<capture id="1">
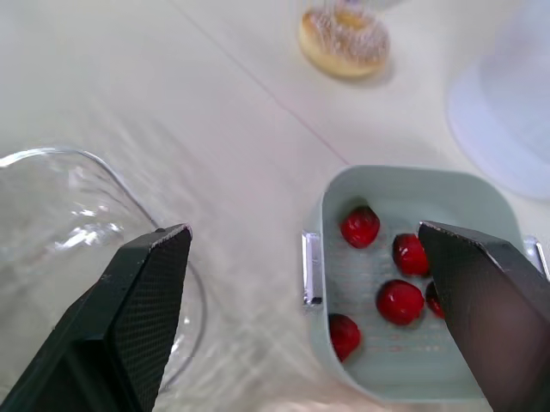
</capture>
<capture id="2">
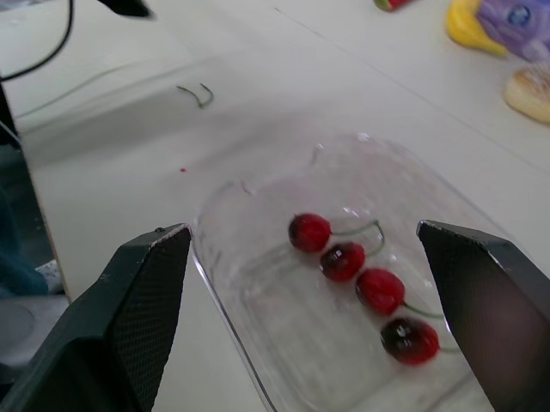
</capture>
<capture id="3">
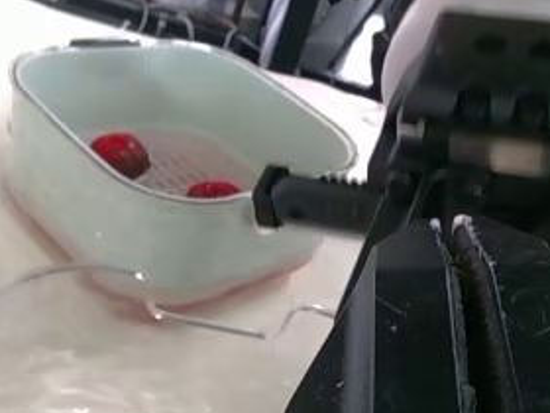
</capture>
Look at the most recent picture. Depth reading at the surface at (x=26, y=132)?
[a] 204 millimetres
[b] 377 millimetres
b
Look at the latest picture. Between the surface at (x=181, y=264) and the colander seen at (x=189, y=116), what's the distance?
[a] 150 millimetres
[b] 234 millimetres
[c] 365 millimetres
a
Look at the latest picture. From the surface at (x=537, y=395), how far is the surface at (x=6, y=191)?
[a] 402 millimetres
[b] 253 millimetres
a
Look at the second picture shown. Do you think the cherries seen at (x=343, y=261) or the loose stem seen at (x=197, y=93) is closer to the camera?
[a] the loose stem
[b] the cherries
b
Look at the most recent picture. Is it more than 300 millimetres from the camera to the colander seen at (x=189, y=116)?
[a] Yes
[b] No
a
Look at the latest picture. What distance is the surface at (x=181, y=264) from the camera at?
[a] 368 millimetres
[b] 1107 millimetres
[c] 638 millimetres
a
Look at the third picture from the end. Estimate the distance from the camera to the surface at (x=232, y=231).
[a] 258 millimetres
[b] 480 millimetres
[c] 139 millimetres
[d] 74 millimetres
a
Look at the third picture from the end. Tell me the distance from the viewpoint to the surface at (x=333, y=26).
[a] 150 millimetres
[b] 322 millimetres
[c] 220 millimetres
b
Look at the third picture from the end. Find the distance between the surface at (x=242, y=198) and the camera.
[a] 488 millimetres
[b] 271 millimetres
b
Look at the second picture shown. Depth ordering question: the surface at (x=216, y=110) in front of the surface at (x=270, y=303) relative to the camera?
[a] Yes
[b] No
b
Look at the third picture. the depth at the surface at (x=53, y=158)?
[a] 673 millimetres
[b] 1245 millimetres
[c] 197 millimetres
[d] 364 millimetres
d
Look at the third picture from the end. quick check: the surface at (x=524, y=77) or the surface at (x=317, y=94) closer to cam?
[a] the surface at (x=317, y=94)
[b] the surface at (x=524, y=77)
b
